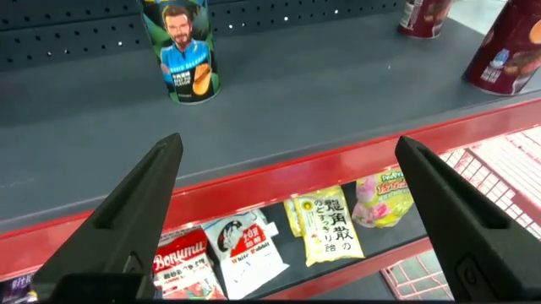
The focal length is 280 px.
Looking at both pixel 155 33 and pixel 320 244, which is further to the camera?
pixel 320 244

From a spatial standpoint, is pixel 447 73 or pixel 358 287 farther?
pixel 358 287

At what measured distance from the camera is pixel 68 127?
31.3 cm

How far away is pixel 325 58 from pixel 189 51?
0.669ft

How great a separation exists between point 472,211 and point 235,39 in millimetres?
445

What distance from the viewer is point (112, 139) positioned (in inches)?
11.68

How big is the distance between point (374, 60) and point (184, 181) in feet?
1.035

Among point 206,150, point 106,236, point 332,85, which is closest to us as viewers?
point 106,236

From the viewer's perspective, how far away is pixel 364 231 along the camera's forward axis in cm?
66.4

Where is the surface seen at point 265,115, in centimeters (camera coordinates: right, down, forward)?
(-0.5, -4.7, 31.5)

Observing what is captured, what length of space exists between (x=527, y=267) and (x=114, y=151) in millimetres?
312

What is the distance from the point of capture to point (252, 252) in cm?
59.5

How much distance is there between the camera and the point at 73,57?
42.0 cm

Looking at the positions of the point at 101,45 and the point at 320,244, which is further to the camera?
the point at 320,244

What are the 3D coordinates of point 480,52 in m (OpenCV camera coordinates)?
(0.262, -0.130, 0.343)

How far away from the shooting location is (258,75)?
37.4cm

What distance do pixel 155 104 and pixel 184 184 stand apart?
14.0 cm

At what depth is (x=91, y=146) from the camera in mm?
290

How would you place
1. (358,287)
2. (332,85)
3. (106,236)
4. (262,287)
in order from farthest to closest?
(358,287) → (262,287) → (332,85) → (106,236)

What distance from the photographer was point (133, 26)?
16.47 inches

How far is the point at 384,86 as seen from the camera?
34.9 cm

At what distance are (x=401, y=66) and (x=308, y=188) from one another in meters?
0.238

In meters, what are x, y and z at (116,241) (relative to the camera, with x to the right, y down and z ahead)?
(-0.041, 0.022, 0.073)
